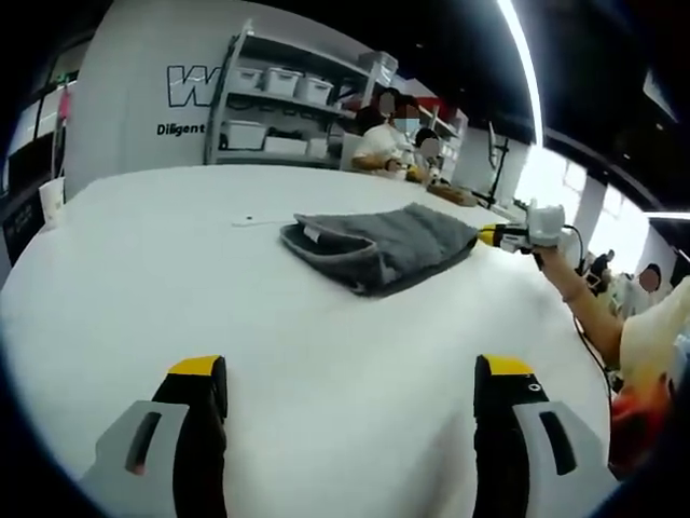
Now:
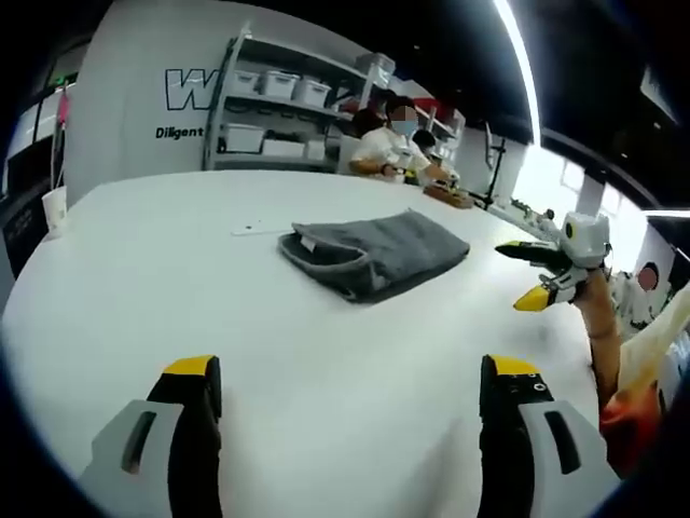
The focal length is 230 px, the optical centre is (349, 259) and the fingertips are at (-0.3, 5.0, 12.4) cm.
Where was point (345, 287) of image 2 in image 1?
[352, 279]
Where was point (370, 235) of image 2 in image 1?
[376, 227]
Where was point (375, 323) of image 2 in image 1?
[383, 317]
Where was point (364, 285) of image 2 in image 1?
[373, 277]
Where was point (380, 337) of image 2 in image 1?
[390, 332]
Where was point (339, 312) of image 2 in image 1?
[345, 305]
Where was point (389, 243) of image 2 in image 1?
[396, 235]
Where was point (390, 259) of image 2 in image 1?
[399, 251]
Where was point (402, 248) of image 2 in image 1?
[410, 241]
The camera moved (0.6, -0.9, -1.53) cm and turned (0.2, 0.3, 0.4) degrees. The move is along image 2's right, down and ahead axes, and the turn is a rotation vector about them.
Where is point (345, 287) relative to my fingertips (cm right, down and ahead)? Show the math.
In image 1: (352, 279)
Lens distortion: small
Without the rotation = (352, 279) rotated by (-0.2, -0.3, -0.4) degrees = (351, 280)
Shift in y = 280 - 287 = -7 px, too small to triangulate
Depth by eye ≈ 24.5 cm
Right of the camera = (x - centre x) * depth / focal length = (345 - 349) * 24.5 / 230 = -0.4 cm
Down from the camera = (y - centre y) * depth / focal length = (287 - 259) * 24.5 / 230 = 3.0 cm
From the fingertips = (right, down, depth) - fingertips = (-0.4, 3.0, 24.5) - (-0.3, 5.0, 12.4) = (-0.1, -2.0, 12.1) cm
Between the fingers? no
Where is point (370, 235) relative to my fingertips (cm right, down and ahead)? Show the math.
In image 1: (376, 227)
Lens distortion: small
Without the rotation = (376, 227) rotated by (-0.2, -0.3, -0.4) degrees = (375, 228)
Shift in y = 228 - 235 = -7 px, too small to triangulate
Depth by eye ≈ 34.4 cm
Right of the camera = (x - centre x) * depth / focal length = (370 - 349) * 34.4 / 230 = 3.1 cm
Down from the camera = (y - centre y) * depth / focal length = (235 - 259) * 34.4 / 230 = -3.6 cm
From the fingertips = (right, down, depth) - fingertips = (3.1, -3.6, 34.4) - (-0.3, 5.0, 12.4) = (3.4, -8.6, 22.0) cm
Between the fingers? no
